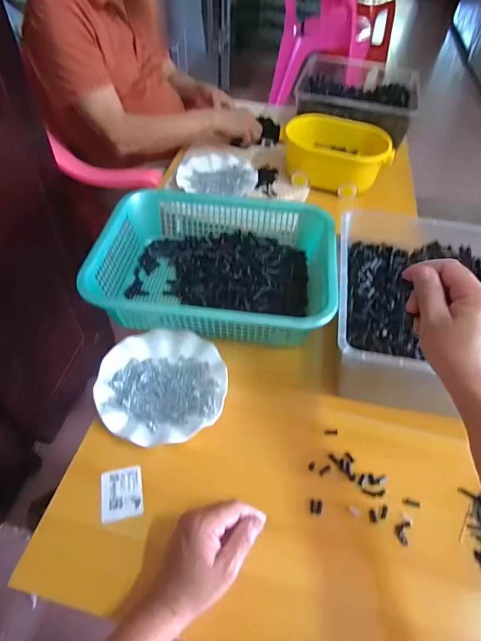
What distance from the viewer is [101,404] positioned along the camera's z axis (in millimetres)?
542

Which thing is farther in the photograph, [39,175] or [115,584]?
[39,175]

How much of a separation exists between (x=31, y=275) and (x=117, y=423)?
1.425 feet

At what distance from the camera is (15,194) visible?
2.288 ft

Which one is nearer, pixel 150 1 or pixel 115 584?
pixel 115 584

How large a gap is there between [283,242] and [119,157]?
481 mm

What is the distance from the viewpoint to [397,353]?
1.699ft

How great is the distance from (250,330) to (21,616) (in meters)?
0.773

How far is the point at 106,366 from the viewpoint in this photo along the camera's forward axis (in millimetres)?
577

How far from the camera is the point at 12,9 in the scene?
109.8 cm

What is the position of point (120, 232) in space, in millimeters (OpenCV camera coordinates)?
(-211, -155, 697)

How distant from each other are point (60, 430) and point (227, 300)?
60.8cm

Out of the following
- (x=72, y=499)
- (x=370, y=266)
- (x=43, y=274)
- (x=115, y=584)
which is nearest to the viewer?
(x=115, y=584)

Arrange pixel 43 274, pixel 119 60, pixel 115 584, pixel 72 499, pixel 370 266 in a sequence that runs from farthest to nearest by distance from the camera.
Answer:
pixel 119 60 > pixel 43 274 > pixel 370 266 > pixel 72 499 > pixel 115 584

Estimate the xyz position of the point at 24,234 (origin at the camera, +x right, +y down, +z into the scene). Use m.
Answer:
(-0.408, -0.163, 0.746)

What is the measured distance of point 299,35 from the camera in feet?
6.620

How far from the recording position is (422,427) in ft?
1.796

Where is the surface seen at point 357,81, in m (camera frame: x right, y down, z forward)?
(0.618, -1.264, 2.086)

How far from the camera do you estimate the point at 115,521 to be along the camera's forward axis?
469mm

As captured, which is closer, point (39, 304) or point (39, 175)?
point (39, 175)

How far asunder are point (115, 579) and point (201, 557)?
116 millimetres

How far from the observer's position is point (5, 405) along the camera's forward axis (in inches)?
32.10

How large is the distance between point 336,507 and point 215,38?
2.464 m
